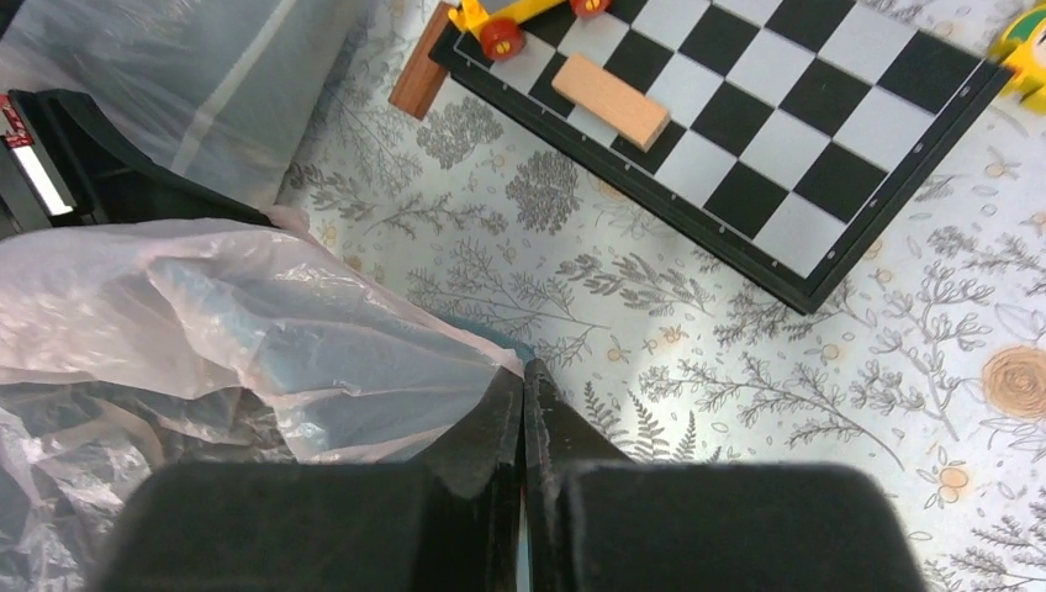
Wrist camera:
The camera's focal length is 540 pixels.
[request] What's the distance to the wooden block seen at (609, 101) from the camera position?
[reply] around 33 centimeters
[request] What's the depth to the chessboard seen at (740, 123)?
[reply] around 31 centimeters
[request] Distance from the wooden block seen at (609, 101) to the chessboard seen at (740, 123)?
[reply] around 8 centimeters
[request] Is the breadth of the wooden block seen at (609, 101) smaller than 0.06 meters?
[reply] yep
